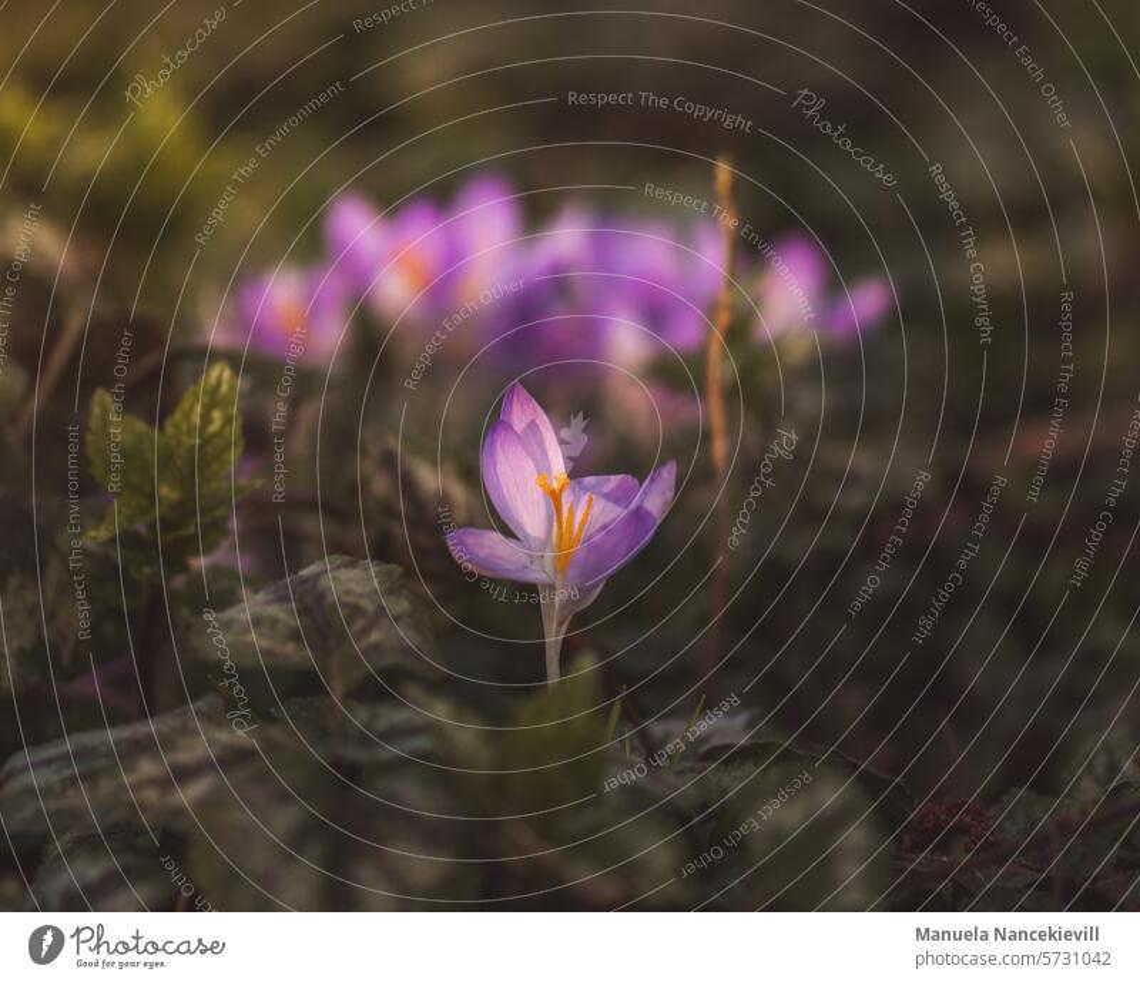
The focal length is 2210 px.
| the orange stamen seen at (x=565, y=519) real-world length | 2 cm |
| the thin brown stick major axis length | 11 cm |
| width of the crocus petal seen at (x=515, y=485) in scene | 1 cm |
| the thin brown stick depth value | 45 cm |
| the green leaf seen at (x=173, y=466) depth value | 43 cm |
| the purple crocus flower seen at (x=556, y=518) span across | 4 cm |
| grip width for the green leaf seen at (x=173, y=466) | 3 cm |
